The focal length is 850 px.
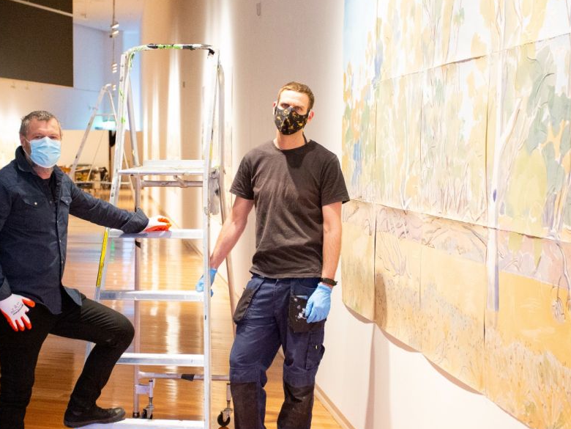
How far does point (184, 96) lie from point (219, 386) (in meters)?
8.95

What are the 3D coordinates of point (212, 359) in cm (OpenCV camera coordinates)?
(-52, 103, 605)

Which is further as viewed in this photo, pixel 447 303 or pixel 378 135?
pixel 378 135

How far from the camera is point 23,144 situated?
3.58 m

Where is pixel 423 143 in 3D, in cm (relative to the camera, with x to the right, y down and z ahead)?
(54, -28, 336)

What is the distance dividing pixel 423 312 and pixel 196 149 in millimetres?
9404

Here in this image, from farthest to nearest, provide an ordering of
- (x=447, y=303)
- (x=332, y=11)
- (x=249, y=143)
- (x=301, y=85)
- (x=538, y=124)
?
1. (x=249, y=143)
2. (x=332, y=11)
3. (x=301, y=85)
4. (x=447, y=303)
5. (x=538, y=124)

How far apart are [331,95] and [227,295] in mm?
4843

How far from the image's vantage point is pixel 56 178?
3.66m

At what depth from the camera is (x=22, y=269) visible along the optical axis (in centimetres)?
345

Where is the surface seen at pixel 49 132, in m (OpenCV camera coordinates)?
(-0.98, -0.34, 3.53)

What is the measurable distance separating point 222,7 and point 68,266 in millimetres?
3994

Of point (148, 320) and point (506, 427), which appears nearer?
point (506, 427)

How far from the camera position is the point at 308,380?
379 centimetres

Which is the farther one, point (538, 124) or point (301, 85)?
point (301, 85)

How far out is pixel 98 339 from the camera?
3.71 m

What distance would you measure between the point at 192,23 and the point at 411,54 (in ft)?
32.1

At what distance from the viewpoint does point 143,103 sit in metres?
25.9

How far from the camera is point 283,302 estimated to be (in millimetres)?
3771

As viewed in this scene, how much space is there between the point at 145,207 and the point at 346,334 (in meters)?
16.9

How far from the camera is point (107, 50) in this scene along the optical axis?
32.6m

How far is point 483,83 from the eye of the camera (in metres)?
2.81

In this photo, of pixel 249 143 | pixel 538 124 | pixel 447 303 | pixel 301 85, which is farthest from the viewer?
pixel 249 143
